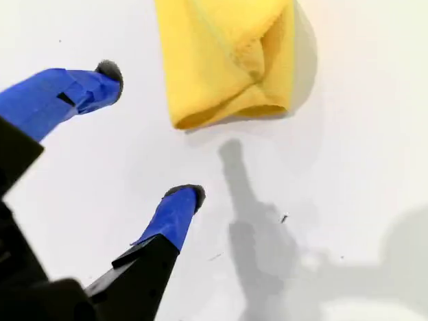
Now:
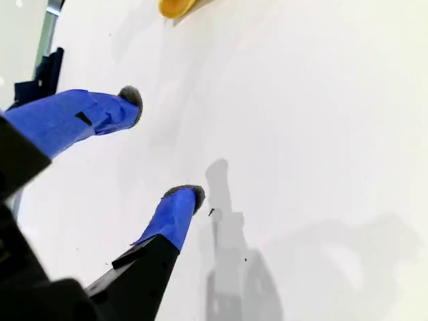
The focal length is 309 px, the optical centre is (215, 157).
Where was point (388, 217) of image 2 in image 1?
out of view
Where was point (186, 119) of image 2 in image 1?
[224, 136]
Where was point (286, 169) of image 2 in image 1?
[359, 175]
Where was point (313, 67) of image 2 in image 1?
[367, 78]
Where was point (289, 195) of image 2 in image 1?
[368, 198]
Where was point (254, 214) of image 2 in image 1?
[333, 219]
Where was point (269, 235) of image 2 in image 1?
[354, 236]
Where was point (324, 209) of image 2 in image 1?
[409, 206]
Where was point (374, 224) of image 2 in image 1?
out of view
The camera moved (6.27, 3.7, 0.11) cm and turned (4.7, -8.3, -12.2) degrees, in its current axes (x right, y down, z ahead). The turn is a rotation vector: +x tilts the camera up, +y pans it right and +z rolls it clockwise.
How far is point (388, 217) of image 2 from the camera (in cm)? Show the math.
Same point in image 1: out of view, so can't triangulate
Depth by eye: about 11.9 cm
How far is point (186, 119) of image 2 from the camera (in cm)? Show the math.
Same point in image 1: (224, 136)
Lens distortion: small
Corrected for the turn = (224, 136) rotated by (-4.7, 8.3, 12.2) degrees = (271, 168)
Shift in x = 271 - 186 = 85 px
Pixels from centre = 271 - 215 = 56 px
Depth = (focal length * move right - pixels from centre * move ahead) / shift = (309 * 6.27 - 56 * 0.11) / 85 = (1937.43 - 6.16) / 85 = 1931.27 / 85 = 22.7 cm
